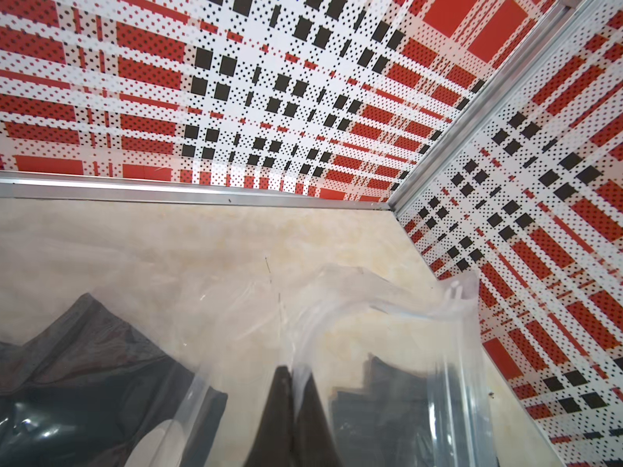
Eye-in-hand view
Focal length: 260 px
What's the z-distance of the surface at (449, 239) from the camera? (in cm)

I'd estimate 62.2 cm.

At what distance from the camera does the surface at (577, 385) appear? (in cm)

Approximately 46.5 cm.

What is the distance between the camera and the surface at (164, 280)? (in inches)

Looks like 11.7 in.

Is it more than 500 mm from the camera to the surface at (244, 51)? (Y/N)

N.

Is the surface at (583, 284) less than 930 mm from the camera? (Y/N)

Y.

